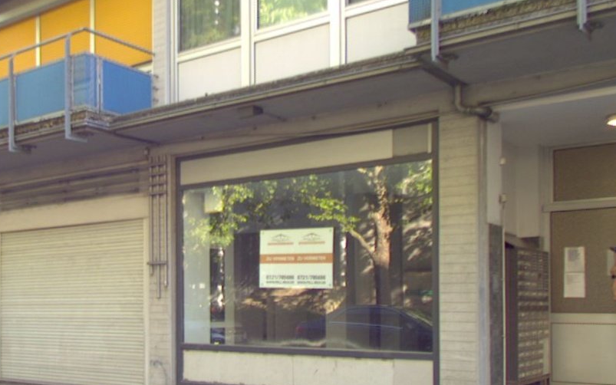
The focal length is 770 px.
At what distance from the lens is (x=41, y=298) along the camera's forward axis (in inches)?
458

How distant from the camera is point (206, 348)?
32.5 ft

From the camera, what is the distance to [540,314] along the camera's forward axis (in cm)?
1032

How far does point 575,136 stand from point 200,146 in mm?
4530

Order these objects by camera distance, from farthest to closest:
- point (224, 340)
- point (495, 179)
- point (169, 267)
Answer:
point (224, 340) > point (169, 267) > point (495, 179)

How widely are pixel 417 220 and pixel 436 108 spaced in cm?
909

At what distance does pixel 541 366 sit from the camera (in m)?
10.3

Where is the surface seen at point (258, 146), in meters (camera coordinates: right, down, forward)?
(-0.63, -0.57, 9.83)

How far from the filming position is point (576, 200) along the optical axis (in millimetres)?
10363

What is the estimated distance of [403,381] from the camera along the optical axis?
863cm

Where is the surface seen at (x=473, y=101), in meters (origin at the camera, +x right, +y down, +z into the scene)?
(1.61, -0.87, 8.53)

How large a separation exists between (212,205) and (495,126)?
145 inches

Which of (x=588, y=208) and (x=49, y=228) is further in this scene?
(x=49, y=228)

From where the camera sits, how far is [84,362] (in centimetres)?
1098

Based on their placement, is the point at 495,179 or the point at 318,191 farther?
the point at 318,191

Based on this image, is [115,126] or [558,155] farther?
[558,155]

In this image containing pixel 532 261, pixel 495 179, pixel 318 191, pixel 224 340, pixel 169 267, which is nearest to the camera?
pixel 495 179

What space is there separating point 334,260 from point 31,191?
5.50 metres

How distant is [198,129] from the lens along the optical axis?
32.2 feet

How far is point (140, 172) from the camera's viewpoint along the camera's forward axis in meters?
10.7

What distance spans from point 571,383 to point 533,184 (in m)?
2.44

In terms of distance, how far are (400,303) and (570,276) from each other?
6.82m

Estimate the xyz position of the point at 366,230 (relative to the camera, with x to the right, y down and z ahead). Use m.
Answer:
(1.08, 0.73, 15.54)
